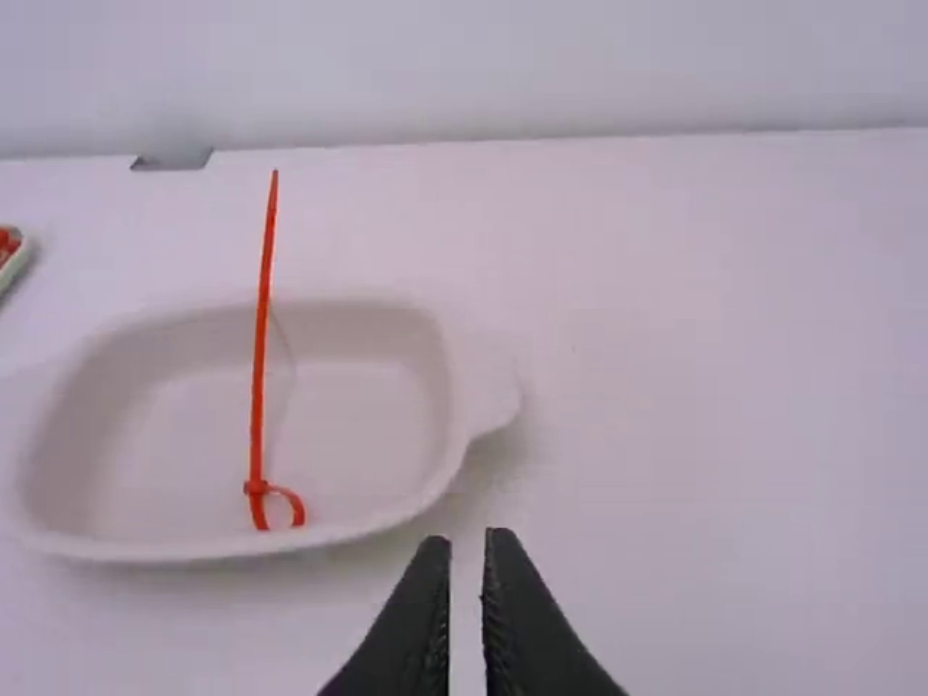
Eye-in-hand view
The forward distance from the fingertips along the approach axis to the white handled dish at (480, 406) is 0.146 m.
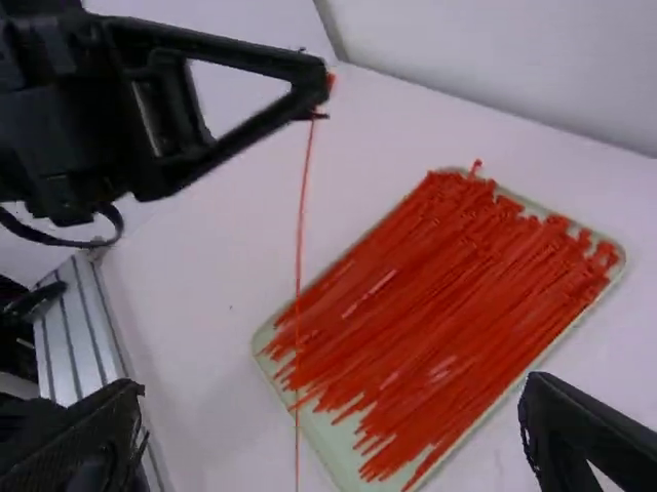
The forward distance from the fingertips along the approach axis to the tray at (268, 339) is 0.346 m.
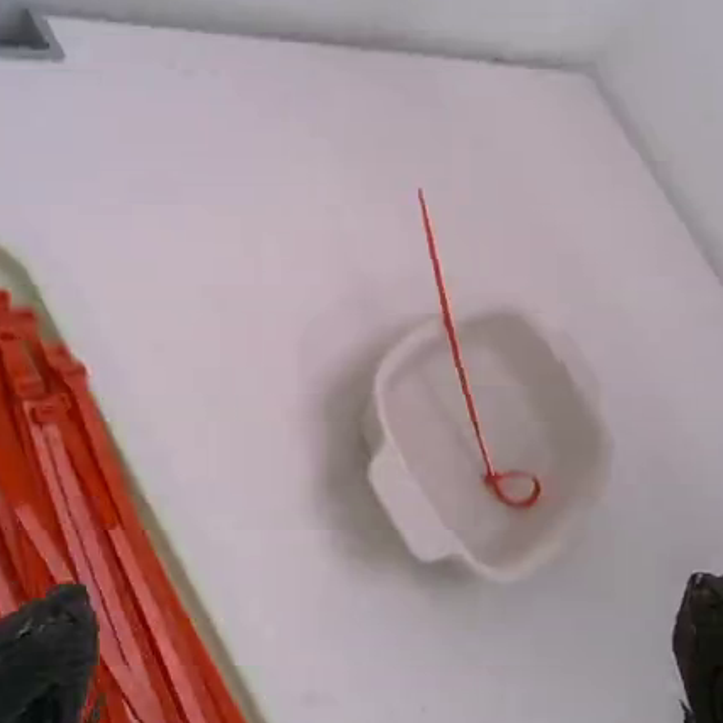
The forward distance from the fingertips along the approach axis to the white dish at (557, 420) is 0.335 m.
